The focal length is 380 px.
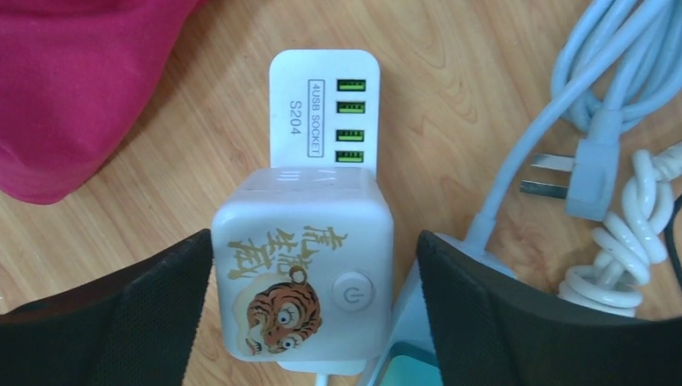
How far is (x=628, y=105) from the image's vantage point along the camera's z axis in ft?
0.567

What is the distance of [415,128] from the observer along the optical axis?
19.5cm

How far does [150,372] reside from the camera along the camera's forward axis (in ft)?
0.317

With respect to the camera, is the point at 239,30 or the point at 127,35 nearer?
the point at 127,35

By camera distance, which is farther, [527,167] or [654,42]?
[527,167]

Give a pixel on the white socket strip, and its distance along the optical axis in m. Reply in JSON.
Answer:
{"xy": [322, 102], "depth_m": 0.165}

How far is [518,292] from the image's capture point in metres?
0.086

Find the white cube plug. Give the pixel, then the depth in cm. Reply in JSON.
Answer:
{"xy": [303, 282], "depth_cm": 11.8}

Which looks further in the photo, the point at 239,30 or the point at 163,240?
the point at 163,240

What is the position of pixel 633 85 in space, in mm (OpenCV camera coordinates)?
(127, -47, 166)

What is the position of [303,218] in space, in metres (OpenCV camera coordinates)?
(-0.011, 0.008, 0.113)

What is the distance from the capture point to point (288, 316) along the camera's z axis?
12.0 centimetres

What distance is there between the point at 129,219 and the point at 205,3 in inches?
5.01

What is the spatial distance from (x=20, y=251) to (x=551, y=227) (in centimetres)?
30.9

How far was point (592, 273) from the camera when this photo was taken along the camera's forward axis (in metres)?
0.192

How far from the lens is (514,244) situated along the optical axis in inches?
8.07

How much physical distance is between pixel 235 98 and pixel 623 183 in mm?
204

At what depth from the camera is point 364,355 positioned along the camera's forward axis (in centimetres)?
12.5

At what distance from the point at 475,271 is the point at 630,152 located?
147 mm
